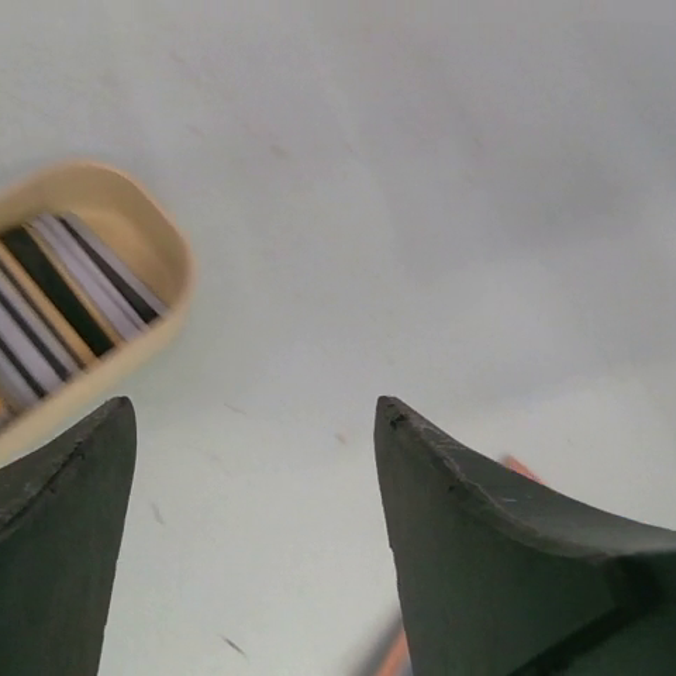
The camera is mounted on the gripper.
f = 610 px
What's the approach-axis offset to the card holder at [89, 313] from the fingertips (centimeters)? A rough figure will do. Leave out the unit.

12

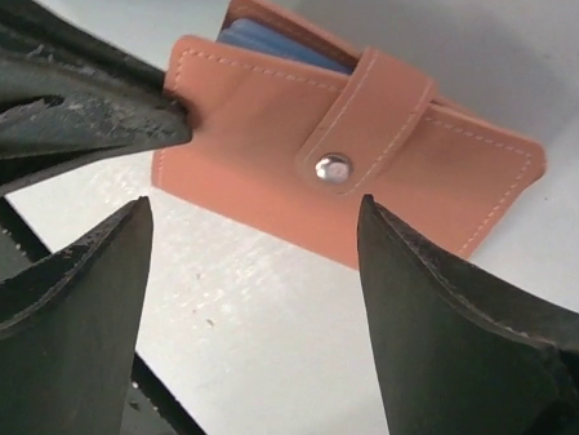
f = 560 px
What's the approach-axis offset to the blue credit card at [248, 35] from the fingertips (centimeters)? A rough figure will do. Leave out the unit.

4

